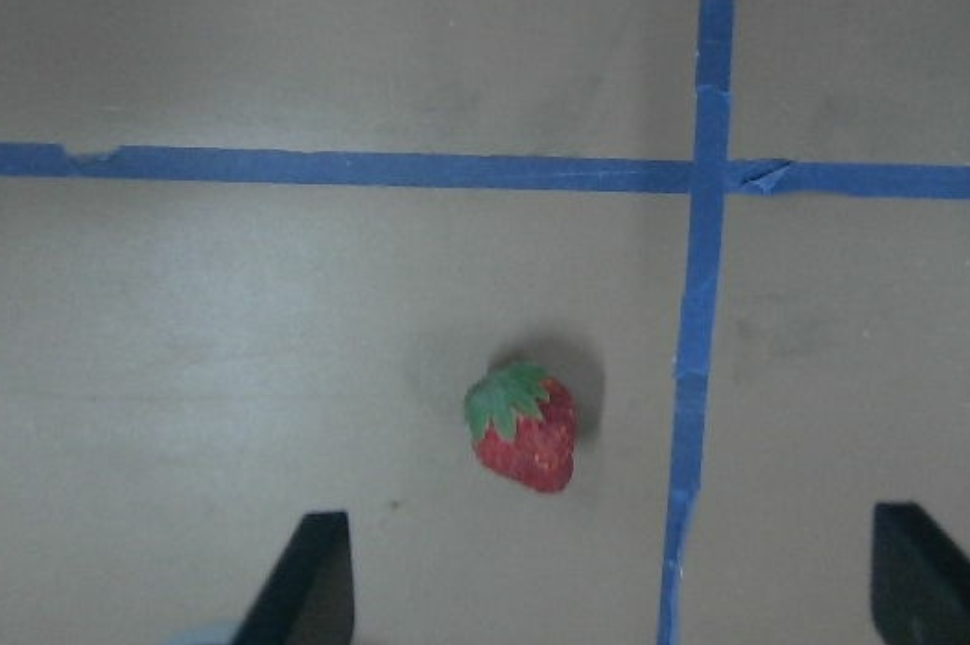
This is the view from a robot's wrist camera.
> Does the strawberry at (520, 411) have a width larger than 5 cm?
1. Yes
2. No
2.
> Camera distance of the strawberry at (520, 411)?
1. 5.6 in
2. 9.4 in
2.
